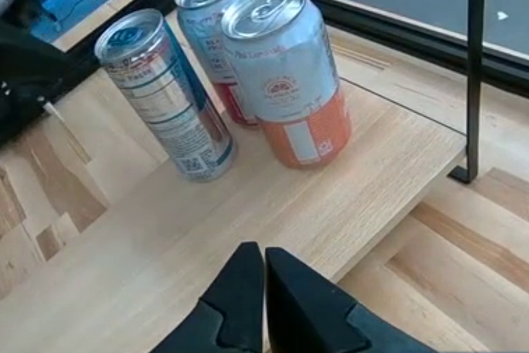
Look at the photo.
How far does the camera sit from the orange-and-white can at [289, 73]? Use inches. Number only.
10.8
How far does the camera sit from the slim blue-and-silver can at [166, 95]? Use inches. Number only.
12.6
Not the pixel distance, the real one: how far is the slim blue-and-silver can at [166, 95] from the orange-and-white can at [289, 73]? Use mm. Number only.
94
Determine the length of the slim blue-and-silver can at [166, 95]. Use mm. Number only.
142
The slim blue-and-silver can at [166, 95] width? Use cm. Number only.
5.0
